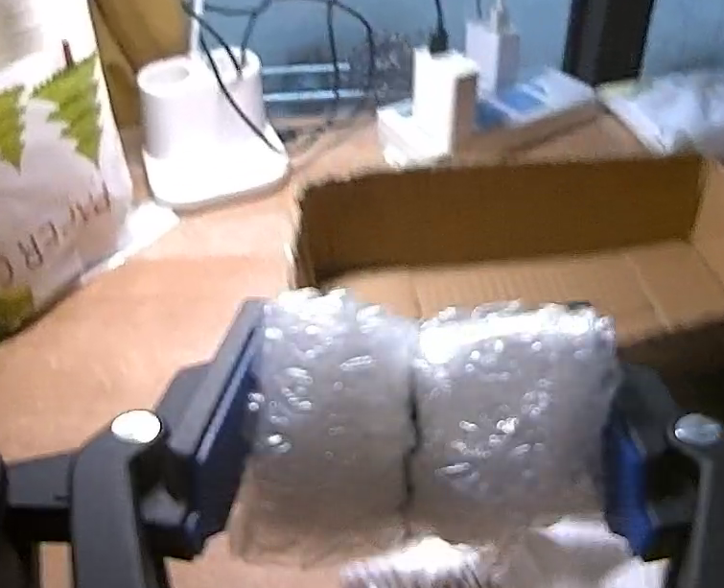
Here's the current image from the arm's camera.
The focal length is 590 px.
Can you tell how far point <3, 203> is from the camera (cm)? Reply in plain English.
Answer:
Point <3, 203> has a depth from the camera of 26.0 cm.
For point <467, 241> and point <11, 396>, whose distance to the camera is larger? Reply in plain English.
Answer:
Of point <467, 241> and point <11, 396>, the one farther from the camera is point <467, 241>.
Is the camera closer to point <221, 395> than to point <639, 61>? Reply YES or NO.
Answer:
YES
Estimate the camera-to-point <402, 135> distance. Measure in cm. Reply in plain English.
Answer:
Measured from the camera, point <402, 135> is 41.8 cm away.
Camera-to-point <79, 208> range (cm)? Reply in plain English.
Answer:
In camera coordinates, point <79, 208> has a depth of 30.5 cm.
